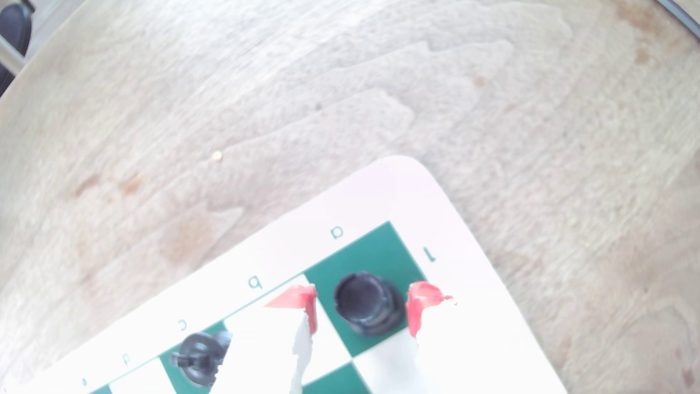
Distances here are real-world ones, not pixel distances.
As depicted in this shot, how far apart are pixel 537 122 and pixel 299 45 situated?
11.5cm

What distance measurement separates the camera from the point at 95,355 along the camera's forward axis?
16.7 centimetres

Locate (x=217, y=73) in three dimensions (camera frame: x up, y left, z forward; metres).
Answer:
(0.066, 0.075, 0.205)

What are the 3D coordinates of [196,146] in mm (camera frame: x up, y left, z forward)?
(28, 79, 193)

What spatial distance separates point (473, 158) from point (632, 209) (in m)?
0.073

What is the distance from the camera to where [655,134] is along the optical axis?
0.542 feet

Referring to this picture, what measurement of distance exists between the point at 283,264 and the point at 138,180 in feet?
0.293

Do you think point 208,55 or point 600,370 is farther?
point 208,55

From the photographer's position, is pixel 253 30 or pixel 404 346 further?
pixel 253 30

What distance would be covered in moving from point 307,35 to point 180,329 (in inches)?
5.81

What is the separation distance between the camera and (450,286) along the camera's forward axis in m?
0.159

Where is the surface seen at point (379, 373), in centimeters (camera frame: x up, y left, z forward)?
(-6.0, -0.4, 15.3)

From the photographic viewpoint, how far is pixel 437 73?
18.7 cm

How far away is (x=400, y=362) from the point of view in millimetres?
153

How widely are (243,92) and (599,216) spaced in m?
0.166

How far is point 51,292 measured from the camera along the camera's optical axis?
0.596 ft

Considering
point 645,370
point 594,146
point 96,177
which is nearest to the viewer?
point 645,370

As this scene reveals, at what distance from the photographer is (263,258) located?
0.172m

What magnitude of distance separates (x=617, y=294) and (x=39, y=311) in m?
0.289

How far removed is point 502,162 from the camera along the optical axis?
17.1 cm

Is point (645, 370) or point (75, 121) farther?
point (75, 121)

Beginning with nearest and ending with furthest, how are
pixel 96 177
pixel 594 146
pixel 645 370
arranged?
pixel 645 370 < pixel 594 146 < pixel 96 177

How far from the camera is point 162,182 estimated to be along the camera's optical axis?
0.190 meters
